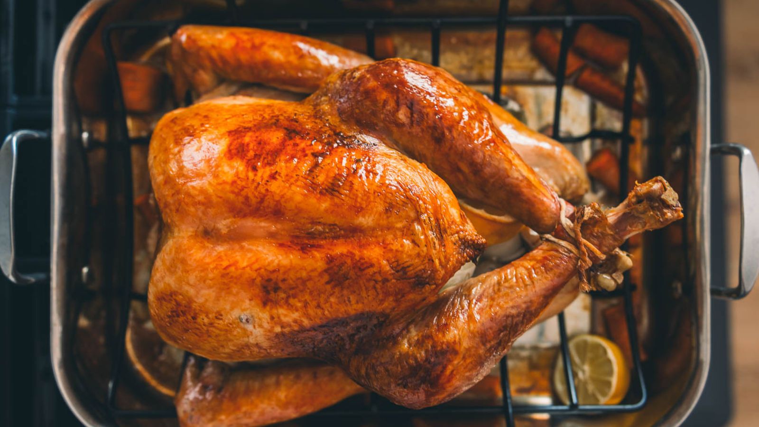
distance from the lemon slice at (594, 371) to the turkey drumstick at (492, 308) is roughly 169 mm
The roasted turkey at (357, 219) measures 232 mm across.
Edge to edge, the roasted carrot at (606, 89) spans 22 mm.
